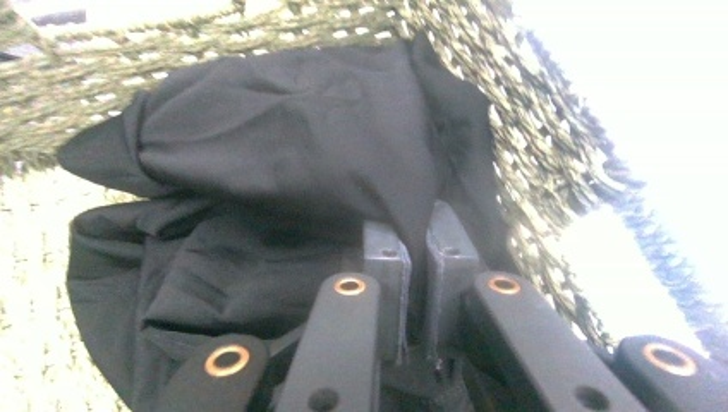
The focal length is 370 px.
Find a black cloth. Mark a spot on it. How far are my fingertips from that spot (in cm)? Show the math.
Where the fingertips would meet: at (396, 230), depth ≈ 11.4 cm
Black cloth: at (279, 146), depth ≈ 10.8 cm
Forward = object depth − fingertip depth = 10.8 − 11.4 = -0.6 cm
Right of the fingertips ≈ -3.4 cm
Down from the fingertips ≈ -2.5 cm
Total distance = √(forward² + right² + down²) = √((-0.6)² + (-3.4)² + (-2.5)²) = 4.3 cm
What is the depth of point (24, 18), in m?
0.147
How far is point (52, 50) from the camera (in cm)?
16.0
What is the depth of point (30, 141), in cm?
19.6
